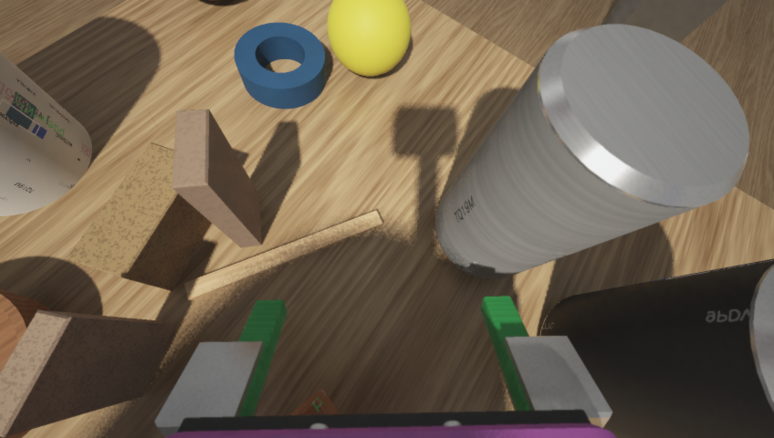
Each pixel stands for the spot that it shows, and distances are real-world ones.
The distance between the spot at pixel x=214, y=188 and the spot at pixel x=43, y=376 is 75 mm.
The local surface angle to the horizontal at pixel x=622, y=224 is 90°.
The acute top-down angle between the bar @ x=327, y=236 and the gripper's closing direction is 24°.
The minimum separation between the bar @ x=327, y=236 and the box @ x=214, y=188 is 6 mm.
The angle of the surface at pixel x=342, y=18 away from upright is 38°.
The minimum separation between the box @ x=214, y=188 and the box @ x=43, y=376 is 49 mm.
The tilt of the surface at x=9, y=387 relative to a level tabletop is 0°.
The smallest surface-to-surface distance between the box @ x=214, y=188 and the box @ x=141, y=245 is 7 mm.
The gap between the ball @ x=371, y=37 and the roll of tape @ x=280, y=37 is 5 mm.
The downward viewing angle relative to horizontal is 68°.
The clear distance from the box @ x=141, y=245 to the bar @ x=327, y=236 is 5 mm.
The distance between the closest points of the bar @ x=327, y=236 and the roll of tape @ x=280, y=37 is 92 mm.
